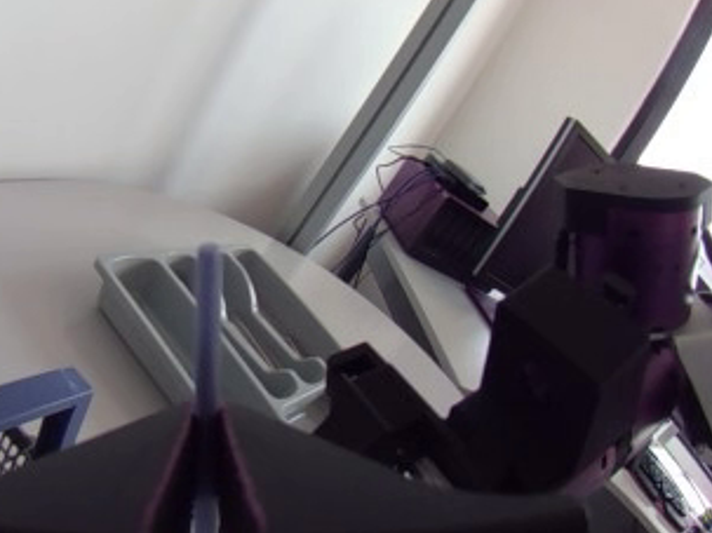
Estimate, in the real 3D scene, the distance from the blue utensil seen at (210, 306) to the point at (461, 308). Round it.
About 1.31 m.
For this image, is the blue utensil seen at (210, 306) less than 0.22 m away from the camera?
Yes.
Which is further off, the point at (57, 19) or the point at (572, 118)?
The point at (572, 118).
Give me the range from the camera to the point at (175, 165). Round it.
About 0.95 m.
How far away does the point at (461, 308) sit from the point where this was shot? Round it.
About 1.36 m.
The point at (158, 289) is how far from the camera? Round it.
About 0.59 m.
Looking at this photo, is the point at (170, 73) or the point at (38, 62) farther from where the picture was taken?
The point at (170, 73).
